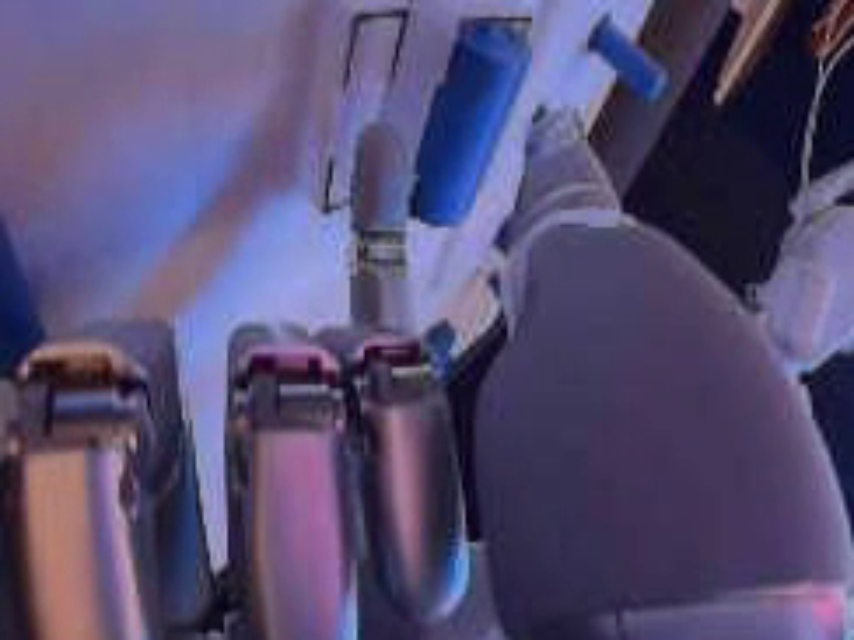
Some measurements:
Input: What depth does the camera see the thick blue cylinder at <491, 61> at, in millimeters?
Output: I'd estimate 134 millimeters.
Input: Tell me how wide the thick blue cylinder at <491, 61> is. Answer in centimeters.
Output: Somewhere near 2.2 centimeters.
